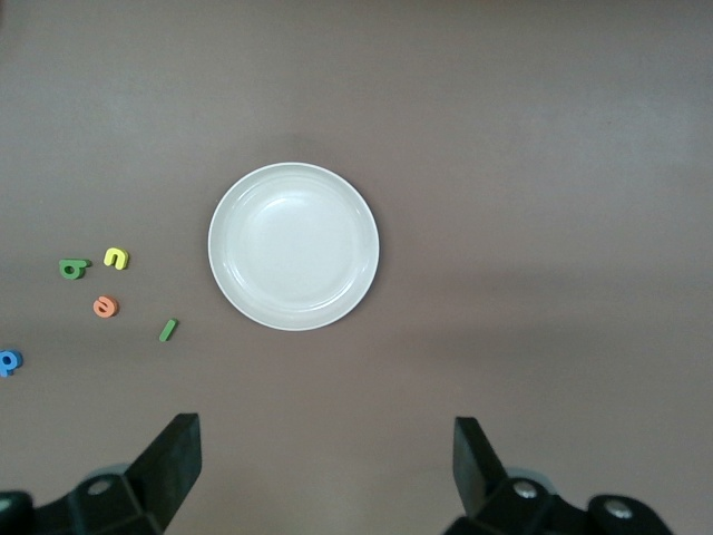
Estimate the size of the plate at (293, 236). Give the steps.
True span ≈ 19.7 cm
Opposite edges: (208, 246), (378, 246)
Span in pixels = 378 − 208 = 170 px
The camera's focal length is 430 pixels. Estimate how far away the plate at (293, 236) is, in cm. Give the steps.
Distance from the camera = focal length × true span ÷ span in pixels = 430 × 19.7 ÷ 170 = 49.8 cm
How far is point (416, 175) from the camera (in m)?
0.515
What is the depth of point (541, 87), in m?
0.500
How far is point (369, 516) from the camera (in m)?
0.603
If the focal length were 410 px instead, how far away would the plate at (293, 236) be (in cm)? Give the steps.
Distance from the camera = focal length × true span ÷ span in pixels = 410 × 19.7 ÷ 170 = 47.5 cm
